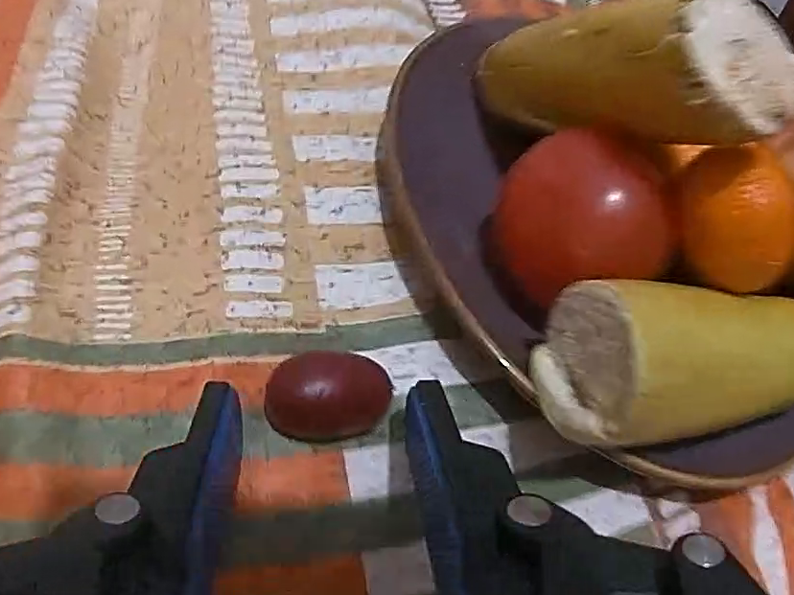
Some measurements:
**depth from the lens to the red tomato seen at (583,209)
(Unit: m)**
0.125 meters

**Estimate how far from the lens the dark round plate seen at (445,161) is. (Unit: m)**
0.165 meters

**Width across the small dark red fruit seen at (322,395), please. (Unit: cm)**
1.9 centimeters

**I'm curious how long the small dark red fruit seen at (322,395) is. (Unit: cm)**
2.7 centimeters

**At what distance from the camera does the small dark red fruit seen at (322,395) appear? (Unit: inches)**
4.7 inches

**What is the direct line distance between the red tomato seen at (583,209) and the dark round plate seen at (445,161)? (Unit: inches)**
1.9 inches

